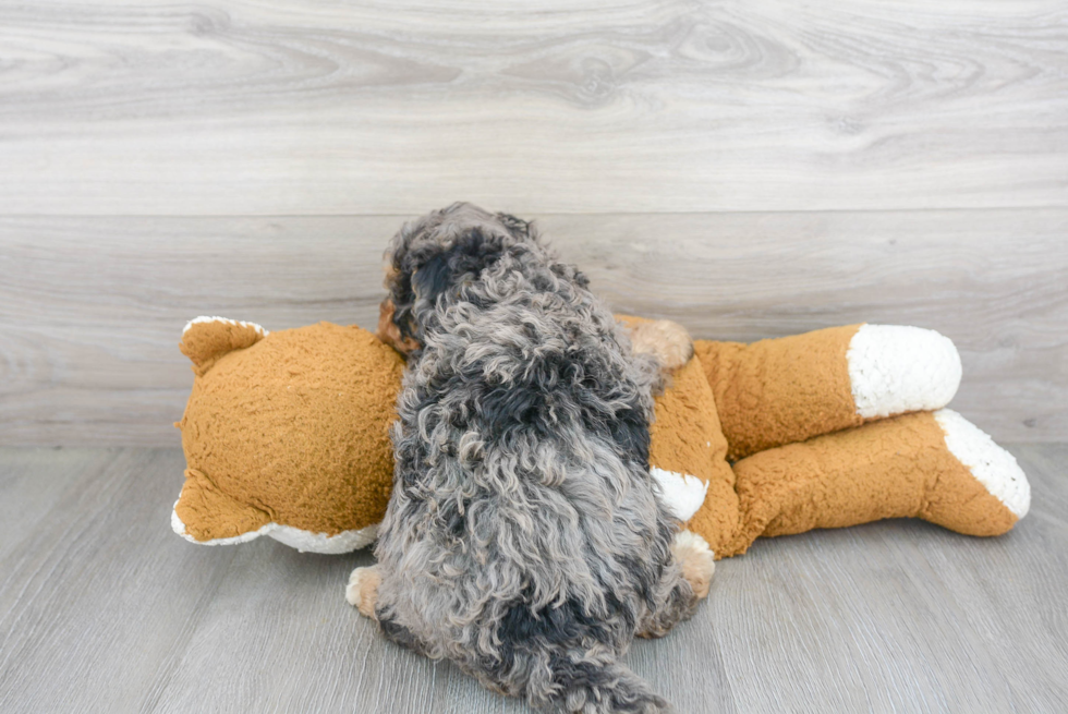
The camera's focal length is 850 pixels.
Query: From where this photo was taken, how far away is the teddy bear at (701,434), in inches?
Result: 23.9 in
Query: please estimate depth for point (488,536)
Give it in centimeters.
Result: 47.9 cm
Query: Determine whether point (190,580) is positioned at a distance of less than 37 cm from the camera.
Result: No
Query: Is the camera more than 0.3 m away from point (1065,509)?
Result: Yes
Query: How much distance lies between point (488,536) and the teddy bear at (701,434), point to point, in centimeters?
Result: 19.9 cm
